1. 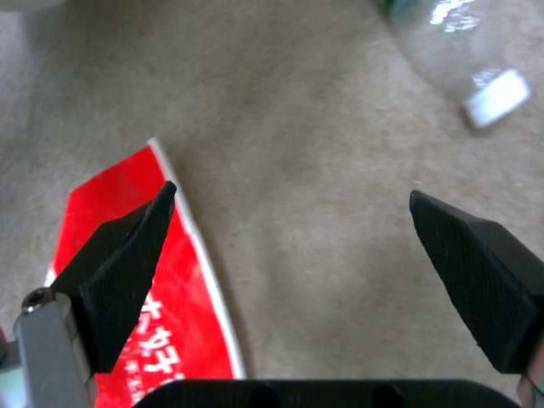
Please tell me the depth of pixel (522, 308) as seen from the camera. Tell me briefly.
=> That's 6.8 centimetres.
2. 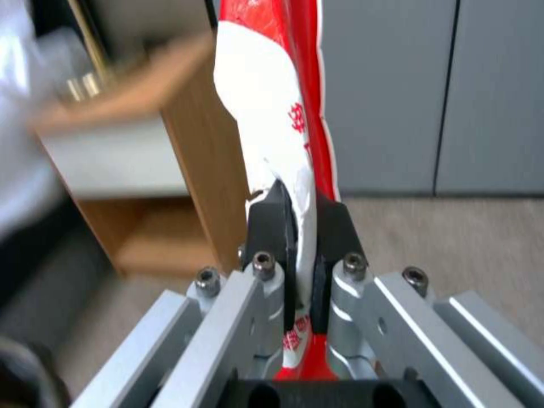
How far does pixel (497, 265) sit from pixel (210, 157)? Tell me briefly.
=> Somewhere around 67.6 centimetres.
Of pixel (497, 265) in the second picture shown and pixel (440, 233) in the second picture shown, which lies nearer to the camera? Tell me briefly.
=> That's pixel (497, 265) in the second picture shown.
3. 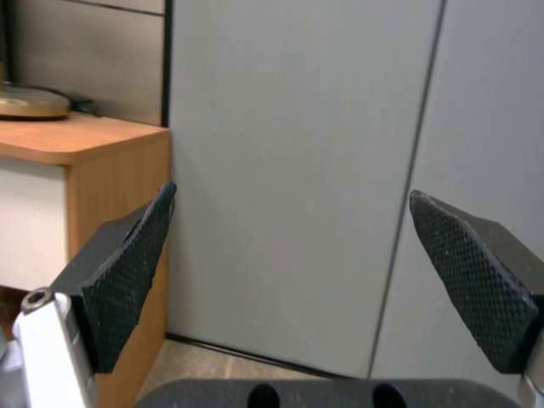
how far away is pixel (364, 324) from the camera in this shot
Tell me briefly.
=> Approximately 65.0 centimetres.
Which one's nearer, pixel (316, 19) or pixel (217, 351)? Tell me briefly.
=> Pixel (316, 19) is in front.
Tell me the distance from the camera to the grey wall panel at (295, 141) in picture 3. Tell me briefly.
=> It's about 59.2 centimetres away.
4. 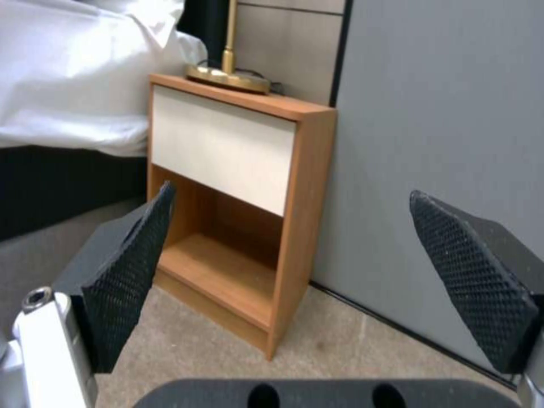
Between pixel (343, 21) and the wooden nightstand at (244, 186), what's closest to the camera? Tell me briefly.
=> Should be the wooden nightstand at (244, 186).
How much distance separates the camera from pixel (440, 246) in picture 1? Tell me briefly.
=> About 10.1 centimetres.
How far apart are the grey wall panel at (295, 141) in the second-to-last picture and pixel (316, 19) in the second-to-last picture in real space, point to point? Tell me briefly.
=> Close to 18.5 centimetres.
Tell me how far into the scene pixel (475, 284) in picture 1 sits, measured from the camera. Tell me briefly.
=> Estimated at 8.4 centimetres.
